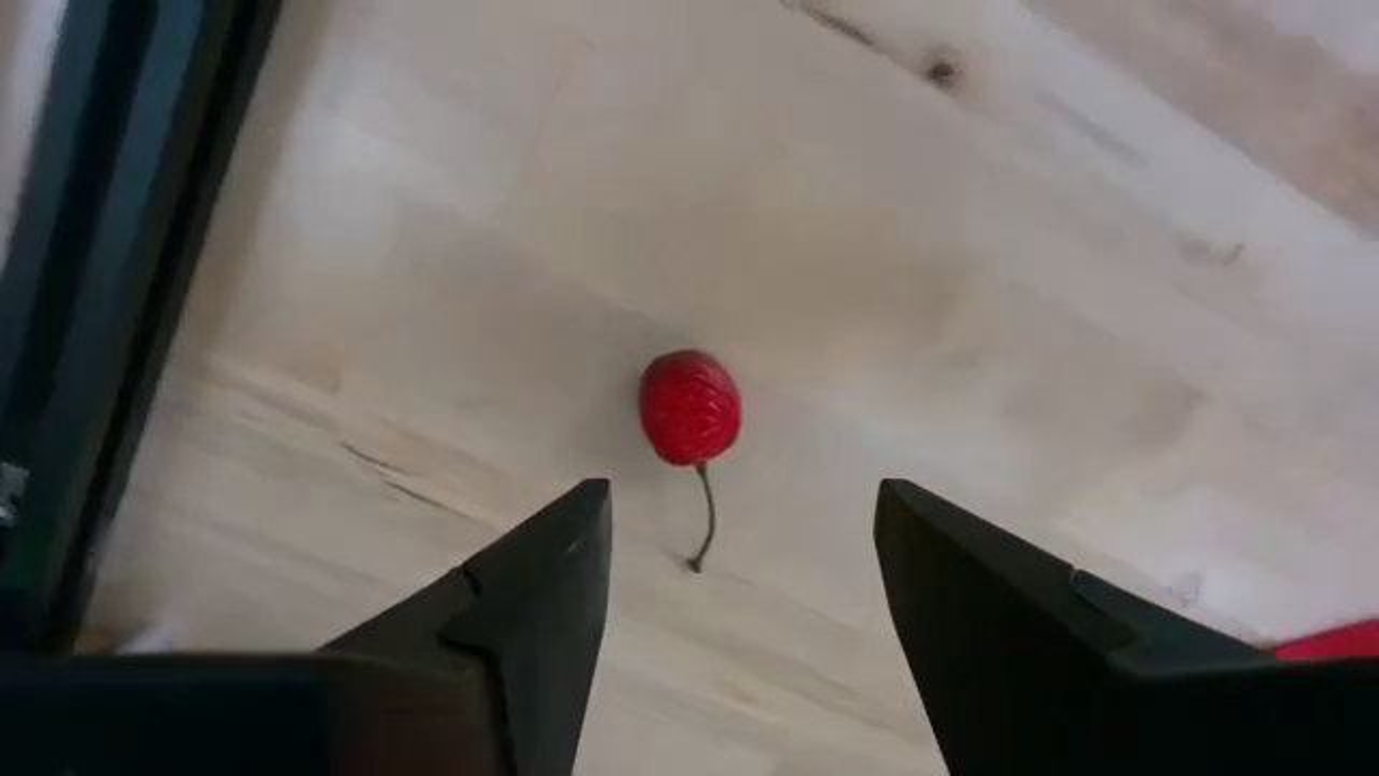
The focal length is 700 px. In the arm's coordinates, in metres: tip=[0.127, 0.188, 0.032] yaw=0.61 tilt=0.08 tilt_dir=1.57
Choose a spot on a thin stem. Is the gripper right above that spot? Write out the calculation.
Thin stem: at (697, 570)
Spot straight below the gripper: (736, 440)
Error right in the image ≈ -0.007 m
Error up in the image ≈ -0.040 m
Image right, in the arm's axes = (cos(yaw), sin(yaw)) = (cos(0.61), sin(0.61)) = (0.820, 0.573)
Image up, in the arm's axes = (-sin(yaw), cos(yaw)) = (-0.573, 0.820)
Move = error right × image right + error up × image up = -0.007 × (0.820, 0.573) + (-0.040) × (-0.573, 0.820) = (0.017, -0.037) m
Target = tip + move = (0.127, 0.188) + (0.017, -0.037) = (0.144, 0.151) m
Length of the move = √(0.017² + (-0.037)²) = 0.041 m
Lined up (within 0.02 m)? 0.041 ≥ 0.02, so no
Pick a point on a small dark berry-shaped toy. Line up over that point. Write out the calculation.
Small dark berry-shaped toy: at (692, 402)
Spot straight below the gripper: (736, 440)
Error right in the image ≈ -0.009 m
Error up in the image ≈ 0.009 m
Image right, in the arm's axes = (cos(yaw), sin(yaw)) = (cos(0.61), sin(0.61)) = (0.820, 0.573)
Image up, in the arm's axes = (-sin(yaw), cos(yaw)) = (-0.573, 0.820)
Move = error right × image right + error up × image up = -0.009 × (0.820, 0.573) + 0.009 × (-0.573, 0.820) = (-0.013, 0.002) m
Target = tip + move = (0.127, 0.188) + (-0.013, 0.002) = (0.114, 0.190) m
Length of the move = √((-0.013)² + 0.002²) = 0.013 m
Lined up to begin with (within 0.02 m)? 0.013 < 0.02, so yes
